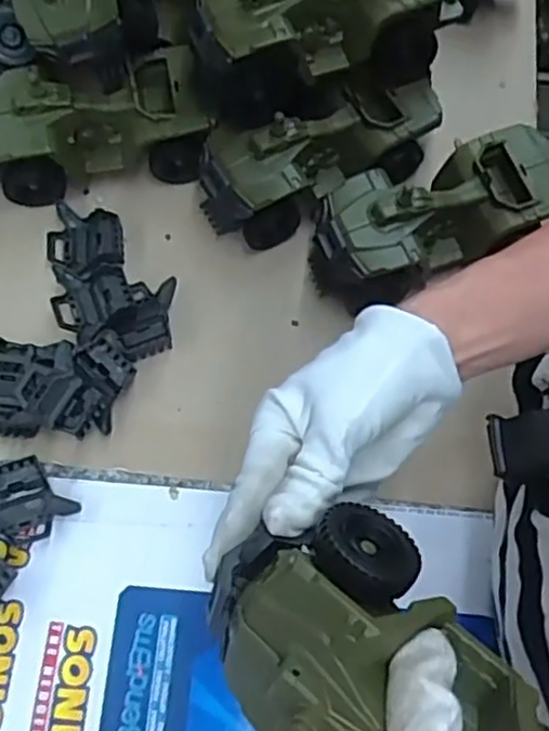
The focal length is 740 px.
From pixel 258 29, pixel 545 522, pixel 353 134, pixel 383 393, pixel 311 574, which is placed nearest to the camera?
pixel 311 574

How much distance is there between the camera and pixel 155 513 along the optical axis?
0.512m

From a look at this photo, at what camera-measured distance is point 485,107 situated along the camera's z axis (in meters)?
0.646

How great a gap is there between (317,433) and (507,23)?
50.2 cm

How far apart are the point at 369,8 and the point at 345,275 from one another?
7.08 inches

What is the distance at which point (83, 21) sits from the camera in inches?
19.97

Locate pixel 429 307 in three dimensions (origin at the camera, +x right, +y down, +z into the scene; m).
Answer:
(0.073, -0.028, 0.349)

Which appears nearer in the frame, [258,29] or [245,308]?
[258,29]

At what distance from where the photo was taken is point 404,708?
257 mm

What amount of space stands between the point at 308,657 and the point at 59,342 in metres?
0.341

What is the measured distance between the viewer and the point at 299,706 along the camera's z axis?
262mm

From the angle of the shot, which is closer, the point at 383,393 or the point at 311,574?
the point at 311,574

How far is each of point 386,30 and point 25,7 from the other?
0.248 m

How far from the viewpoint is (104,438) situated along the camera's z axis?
1.730 ft

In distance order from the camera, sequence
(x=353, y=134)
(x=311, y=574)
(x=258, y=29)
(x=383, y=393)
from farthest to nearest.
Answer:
(x=353, y=134)
(x=258, y=29)
(x=383, y=393)
(x=311, y=574)

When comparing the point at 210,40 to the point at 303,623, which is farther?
the point at 210,40

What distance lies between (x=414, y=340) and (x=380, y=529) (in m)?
0.086

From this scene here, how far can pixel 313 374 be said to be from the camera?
342 mm

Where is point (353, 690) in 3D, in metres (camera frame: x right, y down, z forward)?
(0.029, 0.117, 0.263)

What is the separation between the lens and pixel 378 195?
51.9cm

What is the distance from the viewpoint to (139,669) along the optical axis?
0.478 meters

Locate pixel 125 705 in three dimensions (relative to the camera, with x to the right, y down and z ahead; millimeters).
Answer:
(-95, 217, 471)

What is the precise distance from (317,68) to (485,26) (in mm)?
217
